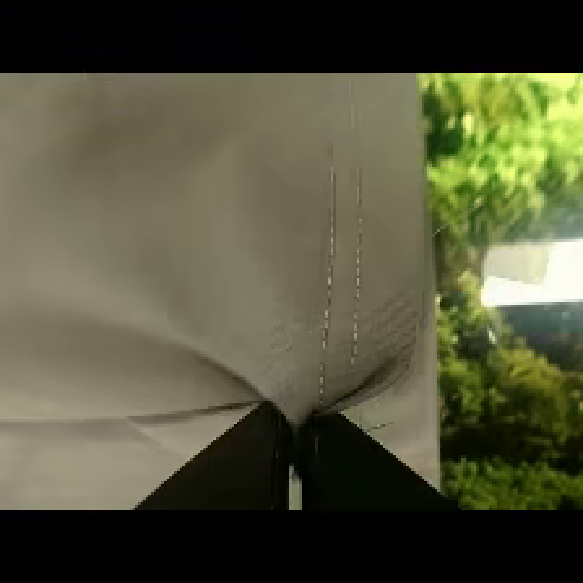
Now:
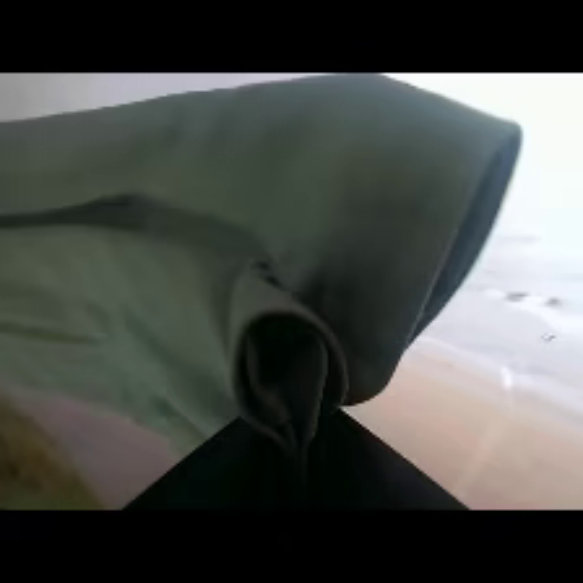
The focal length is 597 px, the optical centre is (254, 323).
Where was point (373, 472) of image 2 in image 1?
on the gripper
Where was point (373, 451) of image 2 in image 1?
on the gripper
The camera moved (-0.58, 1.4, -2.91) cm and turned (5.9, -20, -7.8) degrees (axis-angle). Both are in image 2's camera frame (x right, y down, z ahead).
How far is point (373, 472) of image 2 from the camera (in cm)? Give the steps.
Same point in image 1: it moves with the camera, so can't triangulate
Estimated depth ≈ 11.5 cm
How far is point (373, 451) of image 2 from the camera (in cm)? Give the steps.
Same point in image 1: it moves with the camera, so can't triangulate
Estimated depth ≈ 12.6 cm
